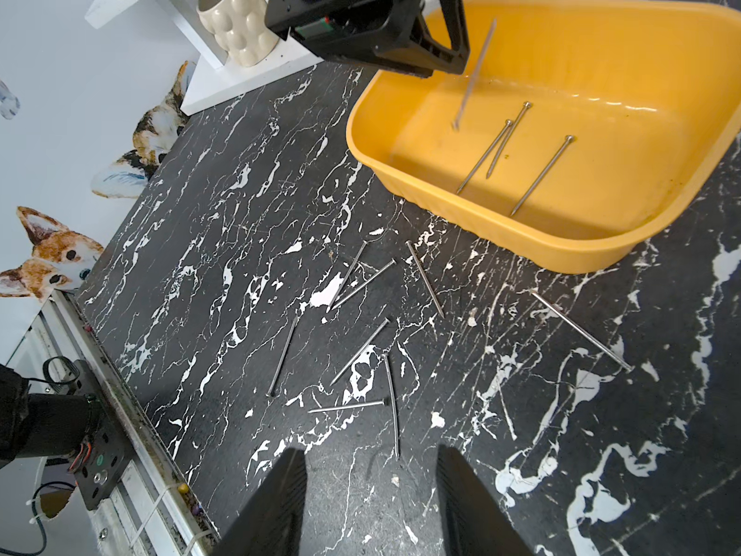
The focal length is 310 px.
**Question:** What distance along the pointing axis separates the jaws from the shallow round-cornered storage box located at 638,76? (in meters) Roughly is fine. Format: JSON
**Answer:** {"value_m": 0.20}

**Question:** For alignment with the shallow round-cornered storage box located at 638,76, what lateral step should the arm take? (in meters) Roughly is fine. Format: JSON Count left as positive.
**Answer:** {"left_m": -0.19}

**Question:** Please report the up or down distance, in the wrist camera image, between the gripper's pointing line and the shallow round-cornered storage box located at 638,76. (in meters) Roughly is fine. Format: JSON Positive means down.
**Answer:** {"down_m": -0.11}

